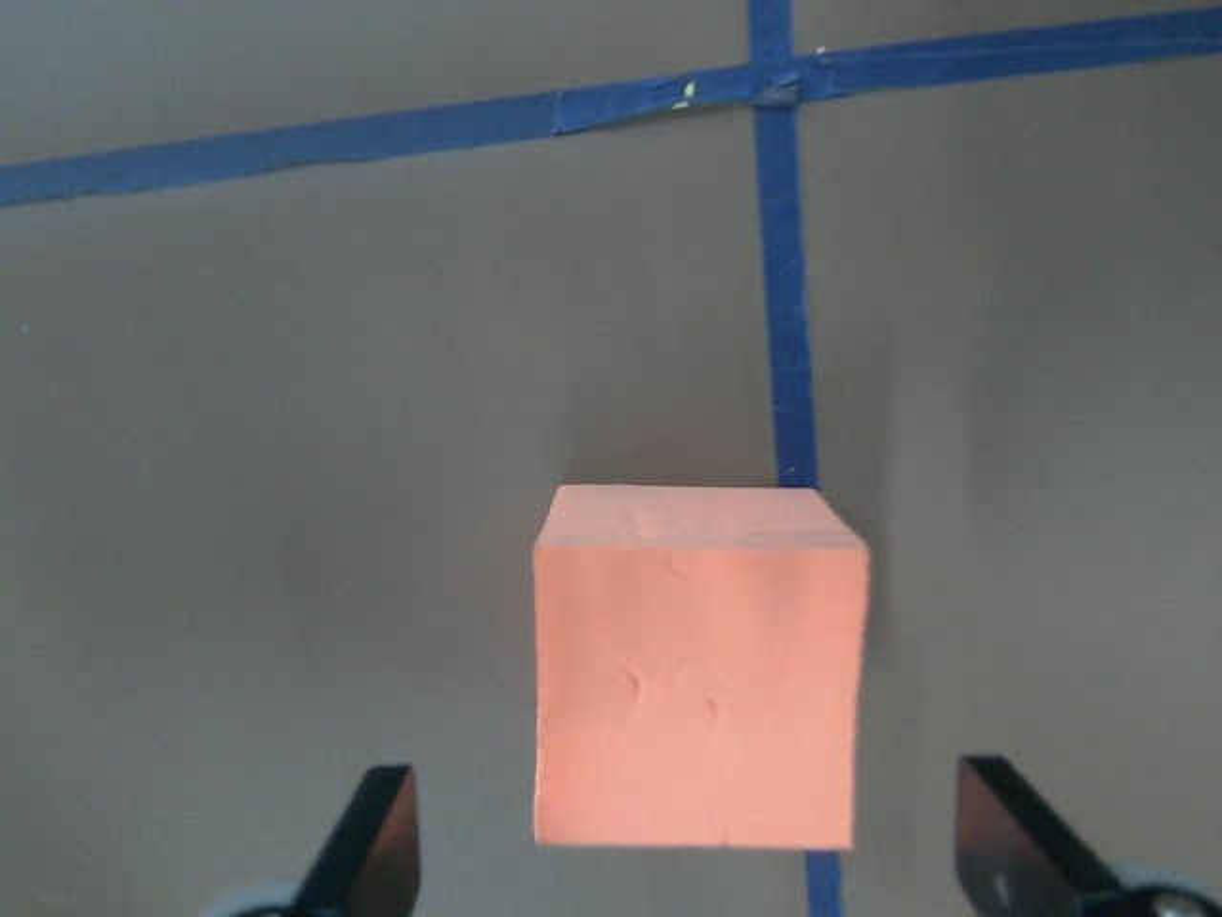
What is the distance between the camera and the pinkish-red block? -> approximately 16 centimetres
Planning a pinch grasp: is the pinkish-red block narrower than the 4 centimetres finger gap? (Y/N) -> N
